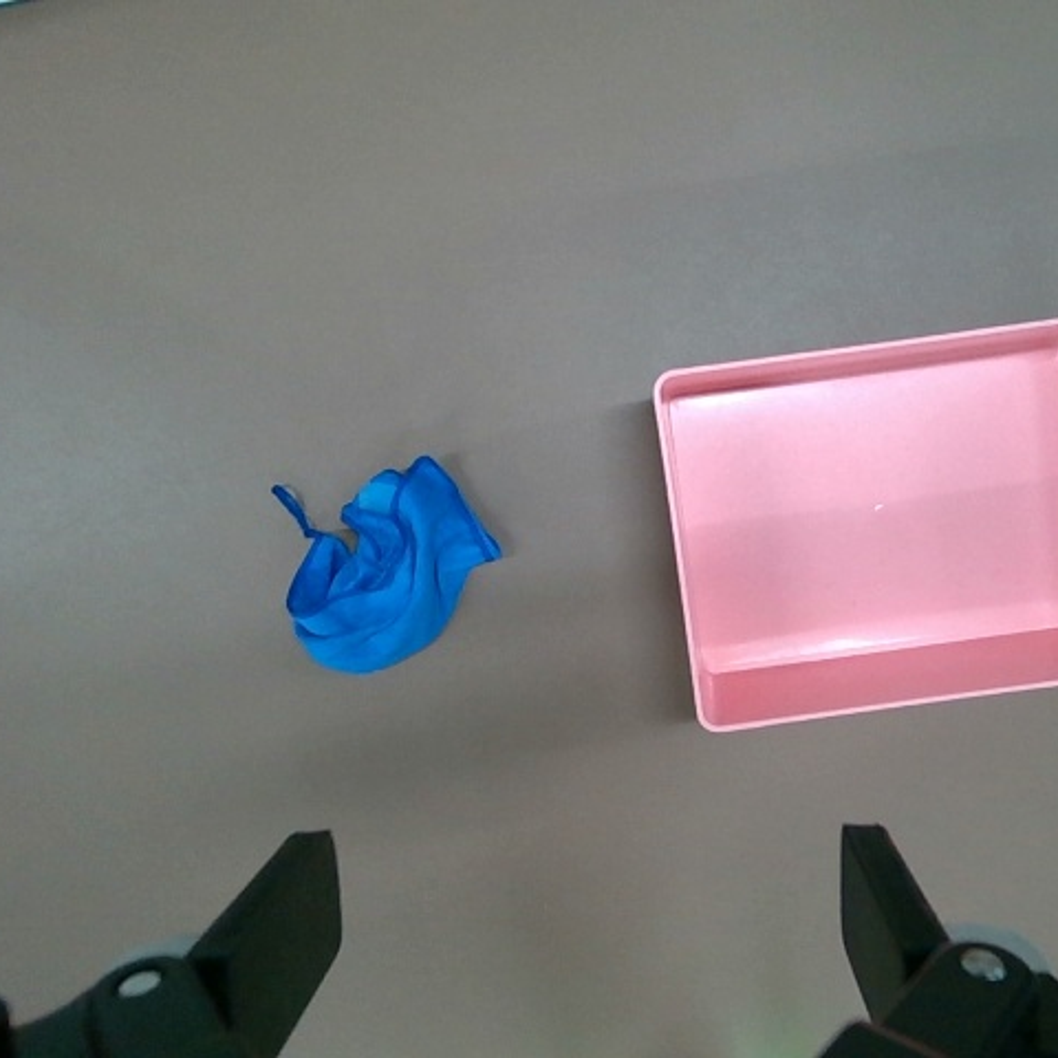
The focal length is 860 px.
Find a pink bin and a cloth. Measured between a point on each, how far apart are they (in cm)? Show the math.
Pink bin: at (922, 519), depth ~ 64.8 cm
Cloth: at (373, 605), depth ~ 62.8 cm
Difference in the image plane ~ 41.6 cm
Depth difference = 64.8 - 62.8 = 2.0 cm
Total distance = sqrt(difference in the image plane**2 + depth difference**2) = sqrt(41.6**2 + 2.0**2) = 41.6 cm
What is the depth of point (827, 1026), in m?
0.704
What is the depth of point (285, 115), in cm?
61.8
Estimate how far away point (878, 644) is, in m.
0.661
